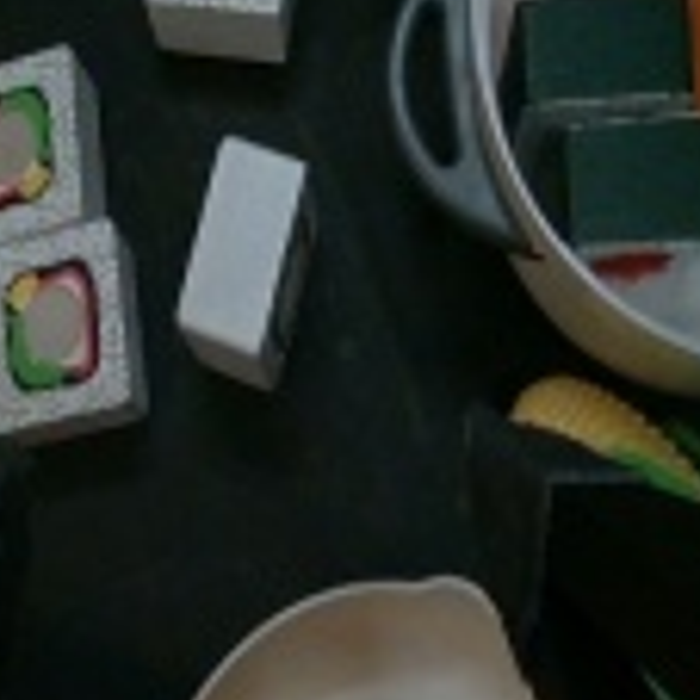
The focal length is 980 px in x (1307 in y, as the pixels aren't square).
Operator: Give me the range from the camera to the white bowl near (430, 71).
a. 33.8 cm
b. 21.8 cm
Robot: b
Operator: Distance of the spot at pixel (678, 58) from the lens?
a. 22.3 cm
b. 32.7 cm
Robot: a
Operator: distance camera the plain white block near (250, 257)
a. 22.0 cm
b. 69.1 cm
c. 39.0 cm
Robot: a
